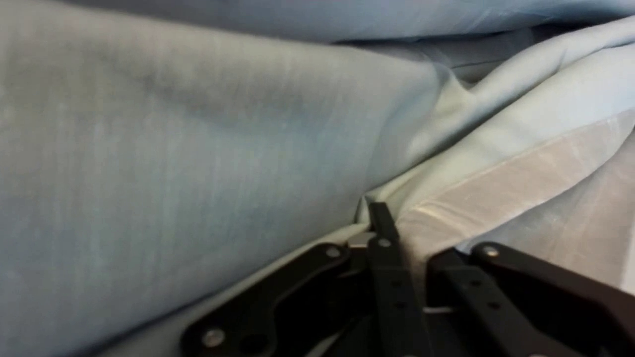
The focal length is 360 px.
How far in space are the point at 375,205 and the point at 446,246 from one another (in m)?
0.040

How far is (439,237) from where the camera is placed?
0.419 feet

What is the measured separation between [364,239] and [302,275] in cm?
3.6

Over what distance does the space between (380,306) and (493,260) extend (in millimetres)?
48

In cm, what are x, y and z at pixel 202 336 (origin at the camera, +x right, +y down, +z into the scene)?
(-2.7, 3.6, 8.3)

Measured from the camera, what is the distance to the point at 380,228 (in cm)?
13.6

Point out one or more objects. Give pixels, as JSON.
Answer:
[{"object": "curtain", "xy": [199, 148]}]

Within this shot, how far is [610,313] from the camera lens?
9.1 cm

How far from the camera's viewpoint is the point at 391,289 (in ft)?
0.306

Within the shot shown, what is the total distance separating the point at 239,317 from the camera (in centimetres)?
9.0

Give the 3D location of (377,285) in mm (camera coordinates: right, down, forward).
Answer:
(15, 28, 96)

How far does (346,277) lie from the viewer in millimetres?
117

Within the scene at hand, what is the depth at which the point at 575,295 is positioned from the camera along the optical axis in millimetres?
97

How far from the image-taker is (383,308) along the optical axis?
0.282 ft
